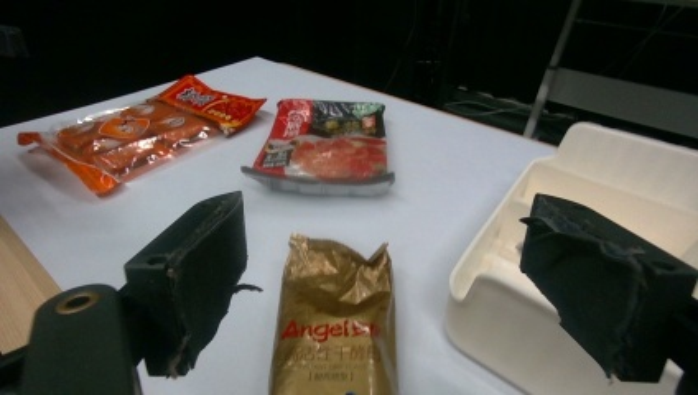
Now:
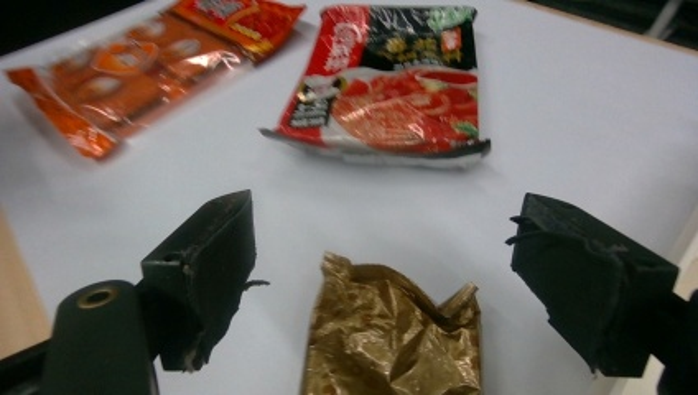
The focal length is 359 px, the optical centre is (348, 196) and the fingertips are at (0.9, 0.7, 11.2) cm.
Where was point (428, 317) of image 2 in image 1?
[359, 263]
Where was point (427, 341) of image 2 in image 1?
[359, 275]
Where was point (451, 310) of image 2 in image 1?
[373, 258]
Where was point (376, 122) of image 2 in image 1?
[320, 164]
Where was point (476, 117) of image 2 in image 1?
[385, 162]
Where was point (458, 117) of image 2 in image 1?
[374, 161]
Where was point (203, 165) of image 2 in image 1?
[191, 198]
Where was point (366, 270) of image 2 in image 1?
[319, 244]
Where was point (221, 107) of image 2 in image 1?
[202, 162]
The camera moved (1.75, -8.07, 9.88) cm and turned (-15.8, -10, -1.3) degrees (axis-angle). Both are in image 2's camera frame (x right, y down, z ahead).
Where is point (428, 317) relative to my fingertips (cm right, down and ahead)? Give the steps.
Same point in image 1: (359, 263)
Lens distortion: small
With the camera's turn undone = (359, 263) rotated by (15.8, 10, 1.3) degrees = (422, 164)
Parallax in y = 164 - 317 = -153 px
Pixels from centre = 164 - 196 = -32 px
Depth = (focal length * move down - pixels from centre * move ahead) / parallax = (359 * (-8.07) - (-32) * 9.88) / (-153) = (-2897.13 - (-316.16)) / (-153) = -2580.97 / (-153) = 16.9 cm
Right of the camera = (x - centre x) * depth / focal length = (428 - 348) * 16.9 / 359 = 3.8 cm
Down from the camera = (y - centre y) * depth / focal length = (317 - 196) * 16.9 / 359 = 5.7 cm
Offset = (right, down, depth) - fingertips = (3.8, 5.7, 16.9) - (0.9, 0.7, 11.2) = (2.9, 5.0, 5.7) cm
Between the fingers? no
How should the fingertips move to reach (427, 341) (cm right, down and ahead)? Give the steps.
Same point in image 1: (359, 275)
Lens distortion: small
With the camera's turn undone = (359, 275) rotated by (15.8, 10, 1.3) degrees = (421, 176)
Parallax in y = 176 - 341 = -165 px
Pixels from centre = 176 - 196 = -20 px
Depth = (focal length * move down - pixels from centre * move ahead) / parallax = (359 * (-8.07) - (-20) * 9.88) / (-165) = (-2897.13 - (-197.6)) / (-165) = -2699.53 / (-165) = 16.4 cm
Right of the camera = (x - centre x) * depth / focal length = (427 - 348) * 16.4 / 359 = 3.6 cm
Down from the camera = (y - centre y) * depth / focal length = (341 - 196) * 16.4 / 359 = 6.6 cm
Offset = (right, down, depth) - fingertips = (3.6, 6.6, 16.4) - (0.9, 0.7, 11.2) = (2.7, 5.9, 5.2) cm
Between the fingers? no
